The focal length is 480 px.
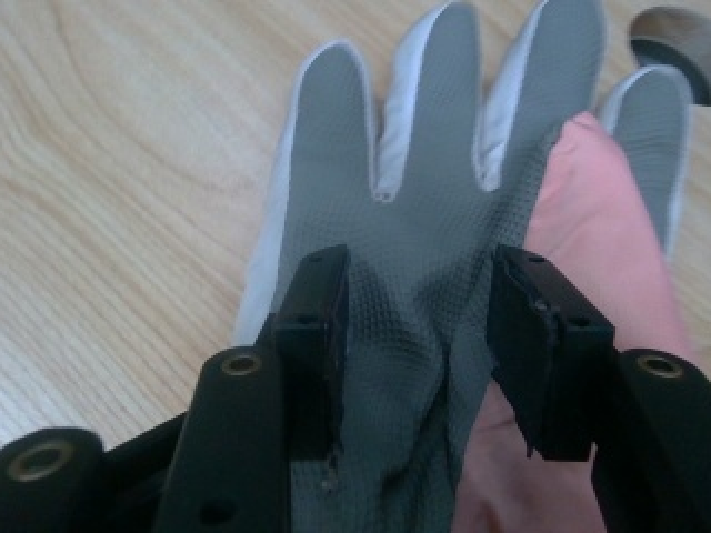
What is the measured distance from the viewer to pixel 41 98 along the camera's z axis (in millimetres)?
144

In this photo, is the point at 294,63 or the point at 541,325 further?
the point at 294,63

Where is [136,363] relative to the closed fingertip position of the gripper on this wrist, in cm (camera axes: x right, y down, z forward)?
(-6.7, 1.7, 0.9)

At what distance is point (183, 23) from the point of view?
16.0 centimetres

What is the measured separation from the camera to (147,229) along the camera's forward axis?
0.134m

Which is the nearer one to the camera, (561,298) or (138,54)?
(561,298)

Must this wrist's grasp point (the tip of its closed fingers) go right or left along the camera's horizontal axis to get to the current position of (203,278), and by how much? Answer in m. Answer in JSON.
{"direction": "left", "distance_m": 0.053}

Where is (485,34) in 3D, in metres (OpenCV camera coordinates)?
(0.048, -0.085, 0.174)

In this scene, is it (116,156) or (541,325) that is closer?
(541,325)

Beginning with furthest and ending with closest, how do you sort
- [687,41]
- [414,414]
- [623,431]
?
[687,41], [414,414], [623,431]

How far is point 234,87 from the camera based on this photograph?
6.04 inches

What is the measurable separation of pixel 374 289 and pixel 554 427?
4.1 centimetres

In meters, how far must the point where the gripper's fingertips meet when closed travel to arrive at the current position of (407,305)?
0.015

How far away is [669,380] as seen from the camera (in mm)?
63

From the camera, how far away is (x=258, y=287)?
0.100 m

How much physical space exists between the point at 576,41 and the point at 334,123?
0.236ft

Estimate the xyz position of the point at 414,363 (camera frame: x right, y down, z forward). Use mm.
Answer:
(12, 19, 96)

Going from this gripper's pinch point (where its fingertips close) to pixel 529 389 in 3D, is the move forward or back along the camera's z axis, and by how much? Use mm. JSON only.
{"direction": "back", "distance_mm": 36}

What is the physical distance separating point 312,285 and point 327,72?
0.075 metres

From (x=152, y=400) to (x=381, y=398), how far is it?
0.197 ft

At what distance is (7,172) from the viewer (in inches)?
5.33

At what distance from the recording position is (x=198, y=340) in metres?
0.124

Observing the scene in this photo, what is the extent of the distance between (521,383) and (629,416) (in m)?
0.021

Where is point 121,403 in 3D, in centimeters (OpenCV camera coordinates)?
(-5.6, 3.3, 11.7)

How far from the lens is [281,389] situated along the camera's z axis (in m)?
0.064

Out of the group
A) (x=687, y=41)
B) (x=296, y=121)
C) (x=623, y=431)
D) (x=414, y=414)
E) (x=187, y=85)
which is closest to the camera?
(x=623, y=431)
